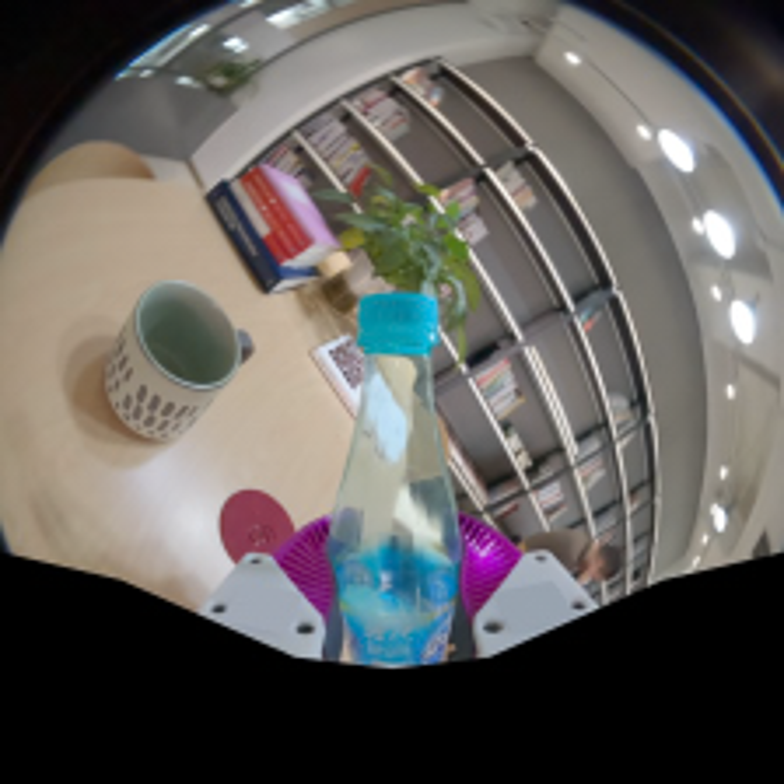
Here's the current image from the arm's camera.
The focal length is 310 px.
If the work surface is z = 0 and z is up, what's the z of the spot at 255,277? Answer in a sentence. Measured up from the work surface, the spot at 255,277 is at 0.0 cm.
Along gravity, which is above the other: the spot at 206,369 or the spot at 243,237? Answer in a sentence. Of the spot at 206,369 and the spot at 243,237, the spot at 206,369 is higher.
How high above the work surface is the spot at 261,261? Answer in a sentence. Relative to the work surface, the height of the spot at 261,261 is 2.8 cm.
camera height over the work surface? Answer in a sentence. The camera is 24.2 cm above the work surface.
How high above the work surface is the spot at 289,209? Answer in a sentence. The spot at 289,209 is 11.0 cm above the work surface.
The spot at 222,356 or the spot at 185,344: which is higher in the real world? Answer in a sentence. The one that's higher is the spot at 222,356.
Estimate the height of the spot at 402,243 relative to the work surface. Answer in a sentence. Measured up from the work surface, the spot at 402,243 is at 21.8 cm.
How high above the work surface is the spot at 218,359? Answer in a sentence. Relative to the work surface, the height of the spot at 218,359 is 6.7 cm.
